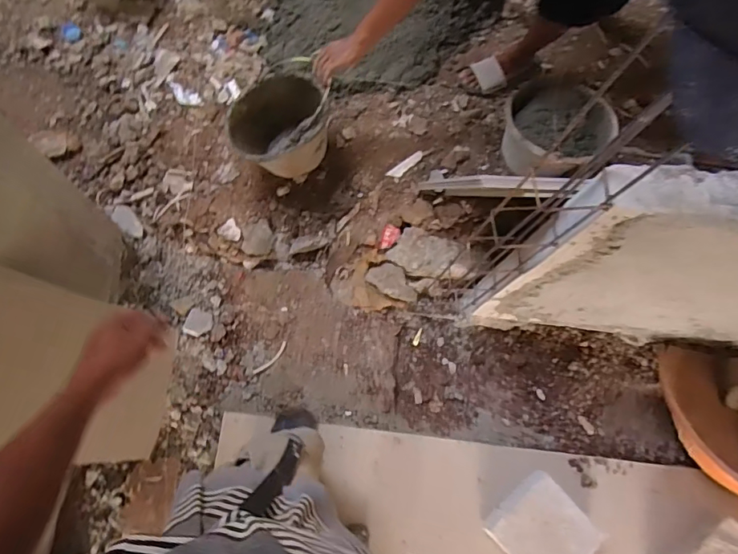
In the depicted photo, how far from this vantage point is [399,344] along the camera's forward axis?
4.720 feet

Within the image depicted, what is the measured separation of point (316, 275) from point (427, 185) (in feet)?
1.357

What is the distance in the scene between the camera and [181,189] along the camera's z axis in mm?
1383

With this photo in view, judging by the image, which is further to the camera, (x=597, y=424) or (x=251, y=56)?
(x=251, y=56)

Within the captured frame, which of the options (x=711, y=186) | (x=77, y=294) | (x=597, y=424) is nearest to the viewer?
(x=711, y=186)

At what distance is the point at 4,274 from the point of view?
869mm

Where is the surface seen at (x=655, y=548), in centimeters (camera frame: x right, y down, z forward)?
(68.6, 65.3, 123.6)

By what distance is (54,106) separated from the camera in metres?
1.428

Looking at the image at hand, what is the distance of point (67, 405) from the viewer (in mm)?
443

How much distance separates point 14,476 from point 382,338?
1.054m

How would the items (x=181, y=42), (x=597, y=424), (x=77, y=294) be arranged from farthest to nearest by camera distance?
(x=181, y=42) → (x=597, y=424) → (x=77, y=294)

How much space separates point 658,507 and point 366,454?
72.1 centimetres

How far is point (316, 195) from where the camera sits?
55.76 inches

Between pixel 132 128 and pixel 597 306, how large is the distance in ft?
4.471

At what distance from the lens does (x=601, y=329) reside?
52.42 inches

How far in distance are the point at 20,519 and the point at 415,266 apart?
1143 mm

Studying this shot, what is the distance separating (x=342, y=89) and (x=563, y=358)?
100.3 centimetres

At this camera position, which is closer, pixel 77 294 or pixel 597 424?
pixel 77 294

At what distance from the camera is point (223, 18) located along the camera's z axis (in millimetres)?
1551

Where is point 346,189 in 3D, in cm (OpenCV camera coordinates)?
(-6.8, -25.3, 140.7)

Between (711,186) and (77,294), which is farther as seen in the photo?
(77,294)

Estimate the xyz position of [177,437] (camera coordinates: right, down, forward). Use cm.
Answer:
(-51.1, 42.9, 126.9)

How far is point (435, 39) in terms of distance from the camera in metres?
1.542
